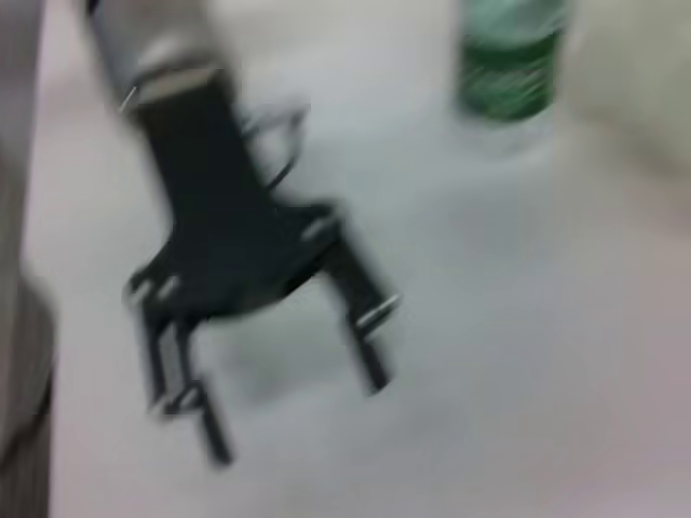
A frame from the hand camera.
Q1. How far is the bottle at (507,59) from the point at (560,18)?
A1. approx. 33 mm

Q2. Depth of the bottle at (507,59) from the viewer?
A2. approx. 342 mm

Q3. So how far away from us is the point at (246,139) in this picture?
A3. approx. 277 mm

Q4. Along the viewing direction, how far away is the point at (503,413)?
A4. approx. 316 mm

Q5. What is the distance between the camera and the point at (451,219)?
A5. approx. 386 mm

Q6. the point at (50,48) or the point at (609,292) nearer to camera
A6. the point at (609,292)

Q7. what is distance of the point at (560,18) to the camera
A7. approx. 337 mm

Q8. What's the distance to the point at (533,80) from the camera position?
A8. approx. 357 mm

